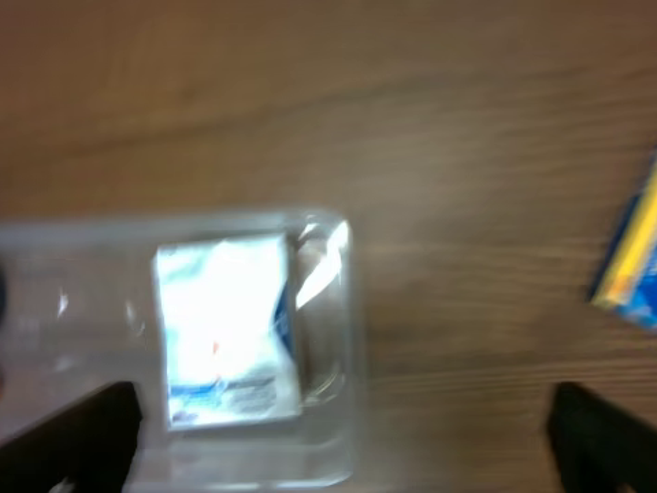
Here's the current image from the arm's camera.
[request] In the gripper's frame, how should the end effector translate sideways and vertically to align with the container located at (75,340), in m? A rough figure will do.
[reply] 0.19 meters left, 0.12 meters down
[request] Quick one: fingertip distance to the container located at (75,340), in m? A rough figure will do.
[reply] 0.29 meters
